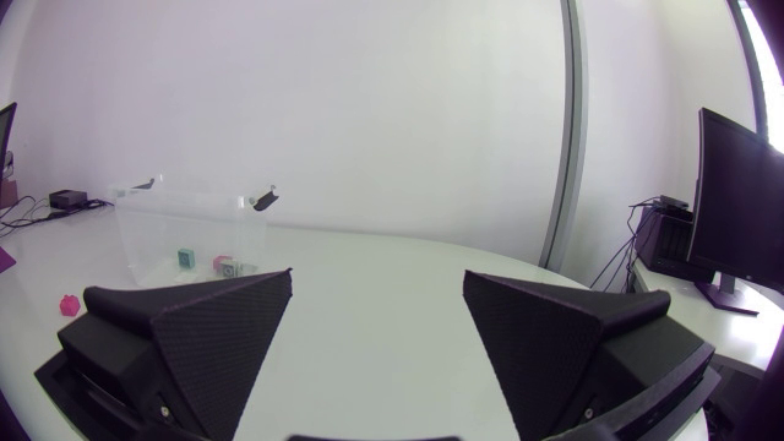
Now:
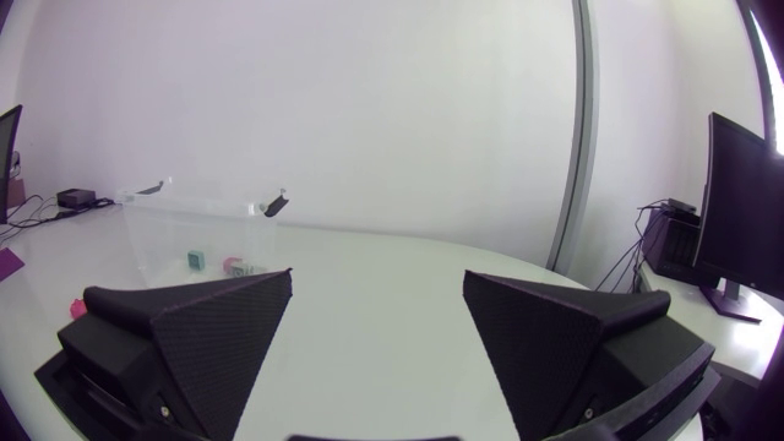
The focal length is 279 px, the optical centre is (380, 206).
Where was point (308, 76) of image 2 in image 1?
[298, 77]
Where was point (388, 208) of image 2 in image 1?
[379, 209]
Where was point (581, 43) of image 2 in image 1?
[570, 42]
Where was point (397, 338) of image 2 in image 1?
[389, 336]
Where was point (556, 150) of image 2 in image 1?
[547, 149]
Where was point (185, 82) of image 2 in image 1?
[177, 84]
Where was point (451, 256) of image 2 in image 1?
[446, 256]
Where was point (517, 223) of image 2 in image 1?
[508, 223]
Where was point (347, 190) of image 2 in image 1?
[337, 191]
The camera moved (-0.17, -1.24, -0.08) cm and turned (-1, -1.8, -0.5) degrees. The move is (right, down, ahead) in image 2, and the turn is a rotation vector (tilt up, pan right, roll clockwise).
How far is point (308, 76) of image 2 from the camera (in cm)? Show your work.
Same point in image 1: (298, 77)
Lens distortion: too large to triangulate
Depth by eye ≈ 70.3 cm
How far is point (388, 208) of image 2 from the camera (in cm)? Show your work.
Same point in image 1: (379, 209)
Lens distortion: small
Without the rotation = (379, 209) rotated by (1, 1.8, 0.5) degrees = (388, 204)
Parallax in y = 204 - 208 = -4 px, too small to triangulate
Depth by eye ≈ 80.8 cm
